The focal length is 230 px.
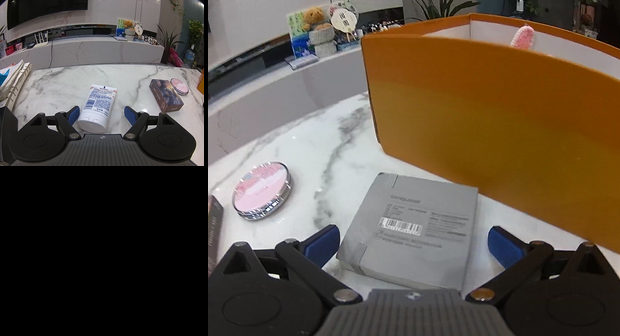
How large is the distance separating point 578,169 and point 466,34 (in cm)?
25.7

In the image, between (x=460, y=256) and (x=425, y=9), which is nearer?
(x=460, y=256)

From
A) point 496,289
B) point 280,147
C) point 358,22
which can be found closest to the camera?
point 496,289

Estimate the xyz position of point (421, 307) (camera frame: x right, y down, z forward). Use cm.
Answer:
(0.2, 3.5, 5.1)

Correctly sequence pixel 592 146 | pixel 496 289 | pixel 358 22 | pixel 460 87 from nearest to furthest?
1. pixel 496 289
2. pixel 592 146
3. pixel 460 87
4. pixel 358 22

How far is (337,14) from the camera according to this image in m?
1.07

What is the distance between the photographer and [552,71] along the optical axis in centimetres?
9.8

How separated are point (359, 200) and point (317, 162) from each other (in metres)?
0.08

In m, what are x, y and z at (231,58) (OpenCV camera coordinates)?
(-0.988, -0.601, 0.871)

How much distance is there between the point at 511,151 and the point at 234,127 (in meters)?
1.20

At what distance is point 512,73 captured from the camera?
4.45 inches

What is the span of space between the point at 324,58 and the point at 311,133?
3.314ft

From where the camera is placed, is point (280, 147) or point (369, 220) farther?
point (280, 147)

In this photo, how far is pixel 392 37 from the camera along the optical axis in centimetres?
14.6

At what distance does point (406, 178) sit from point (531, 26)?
26.1 centimetres

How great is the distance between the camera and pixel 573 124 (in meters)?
0.11

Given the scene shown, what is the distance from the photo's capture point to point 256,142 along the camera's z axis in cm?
28.6

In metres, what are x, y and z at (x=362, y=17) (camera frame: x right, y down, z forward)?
(-0.330, -0.960, 1.250)

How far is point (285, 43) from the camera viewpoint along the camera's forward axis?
106.5 centimetres

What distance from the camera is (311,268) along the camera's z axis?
0.225 ft

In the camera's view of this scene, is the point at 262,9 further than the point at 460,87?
Yes

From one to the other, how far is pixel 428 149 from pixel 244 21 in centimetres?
134.2

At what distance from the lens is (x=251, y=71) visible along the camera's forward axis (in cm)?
102.1
